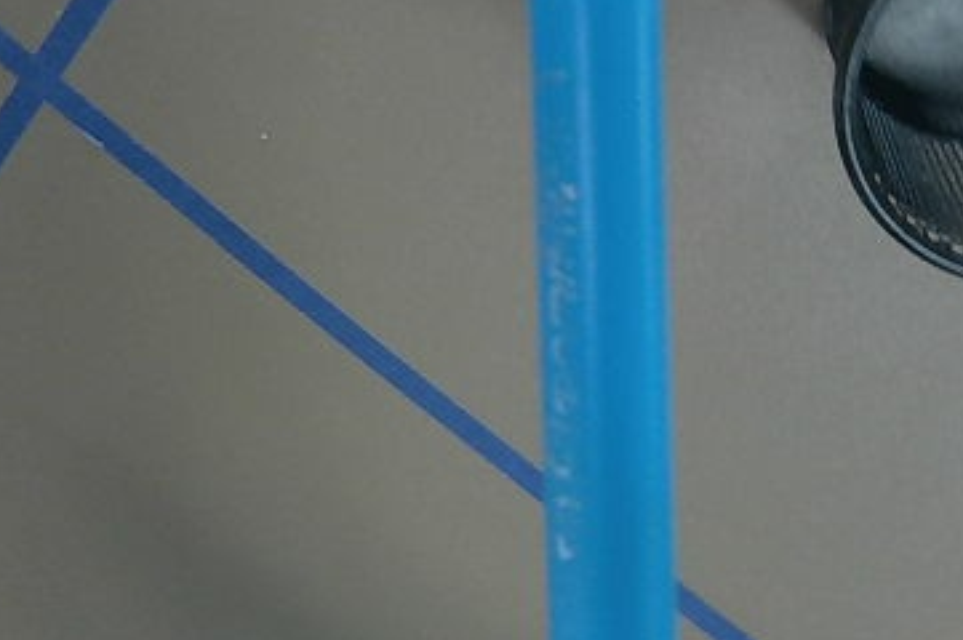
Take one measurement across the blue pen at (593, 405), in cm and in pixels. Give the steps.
True span ≈ 1.3 cm
Edge pixels: (545, 407), (668, 404)
Span in pixels = √((668 − 545)² + (407 − 404)²) = 123 px
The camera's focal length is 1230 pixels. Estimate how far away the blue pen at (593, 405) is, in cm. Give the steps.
Distance from the camera = focal length × true span ÷ span in pixels = 1230 × 1.3 ÷ 123 = 13.0 cm
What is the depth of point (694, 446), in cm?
41.4
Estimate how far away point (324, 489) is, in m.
0.447
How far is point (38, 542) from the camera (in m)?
0.482
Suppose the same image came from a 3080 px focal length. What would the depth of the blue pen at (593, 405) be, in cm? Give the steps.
Distance from the camera = focal length × true span ÷ span in pixels = 3080 × 1.3 ÷ 123 = 32.6 cm
